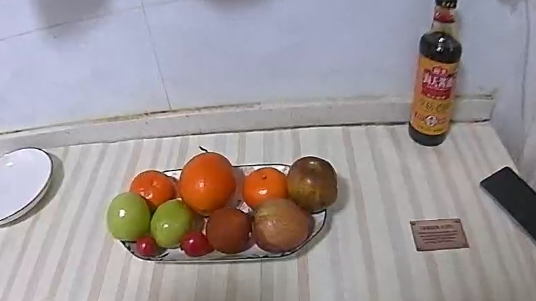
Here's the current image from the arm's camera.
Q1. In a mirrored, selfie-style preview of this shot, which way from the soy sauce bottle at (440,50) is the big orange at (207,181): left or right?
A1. right

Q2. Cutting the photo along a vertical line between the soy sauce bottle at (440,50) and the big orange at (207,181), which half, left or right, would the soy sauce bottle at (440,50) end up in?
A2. right

